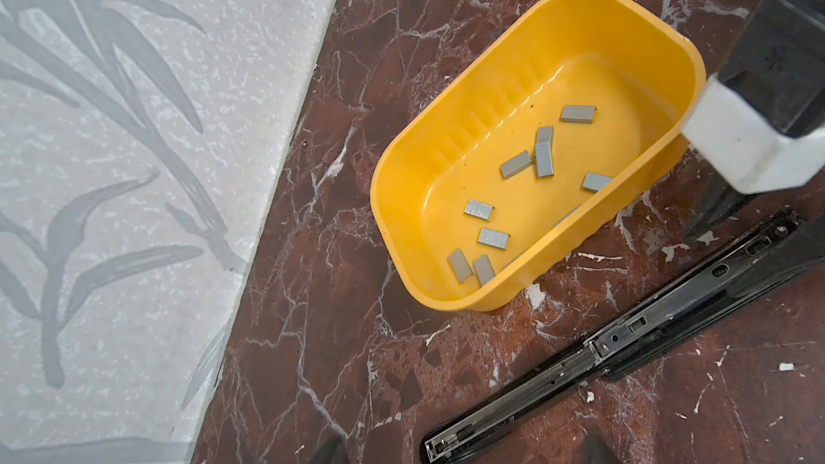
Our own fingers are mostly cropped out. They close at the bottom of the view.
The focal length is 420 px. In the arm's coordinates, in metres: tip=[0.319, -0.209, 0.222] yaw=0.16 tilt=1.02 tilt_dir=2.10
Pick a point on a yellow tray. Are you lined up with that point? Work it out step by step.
Yellow tray: at (451, 141)
Going straight down, the gripper lands at: (632, 444)
Gap right in the picture ≈ -0.113 m
Gap up in the picture ≈ 0.237 m
Picture right, in the arm's axes = (cos(yaw), sin(yaw)) = (cos(0.16), sin(0.16)) = (0.987, 0.159)
Picture up, in the arm's axes = (-sin(yaw), cos(yaw)) = (-0.159, 0.987)
Move = gap right * picture right + gap up * picture up = -0.113 * (0.987, 0.159) + 0.237 * (-0.159, 0.987) = (-0.149, 0.216) m
New position = tip + move = (0.319, -0.209) + (-0.149, 0.216) = (0.170, 0.007) m
Distance to move = sqrt((-0.149)^2 + 0.216^2) = 0.262 m
Lined up (within 0.02 m)? 0.262 >= 0.02, so no
